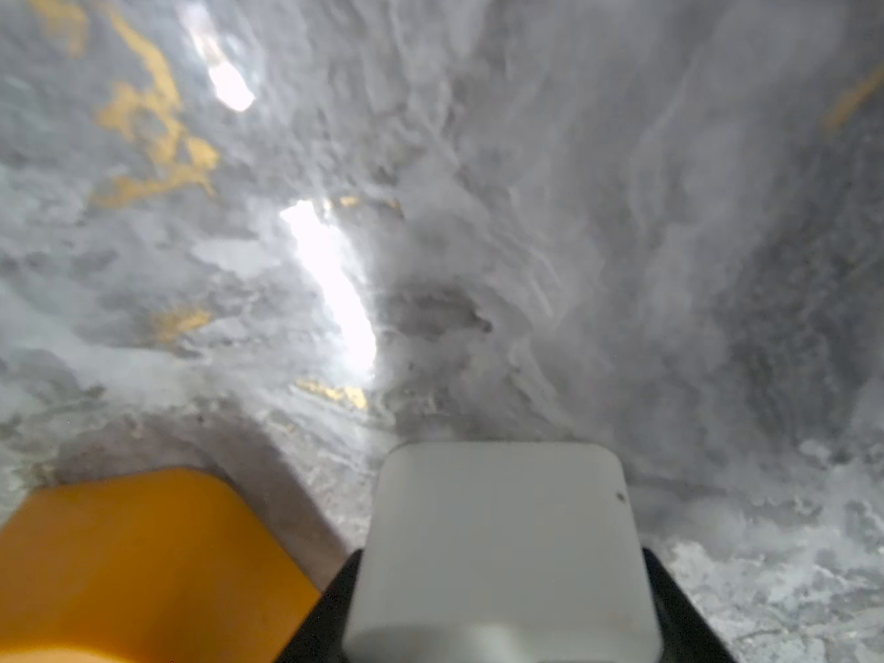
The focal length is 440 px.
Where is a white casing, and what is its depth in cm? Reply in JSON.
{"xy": [506, 644], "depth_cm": 6.3}
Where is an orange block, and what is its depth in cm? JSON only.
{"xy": [131, 603], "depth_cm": 6.9}
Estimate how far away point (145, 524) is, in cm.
7.6
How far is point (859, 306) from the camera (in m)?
0.065
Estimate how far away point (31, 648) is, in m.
0.064
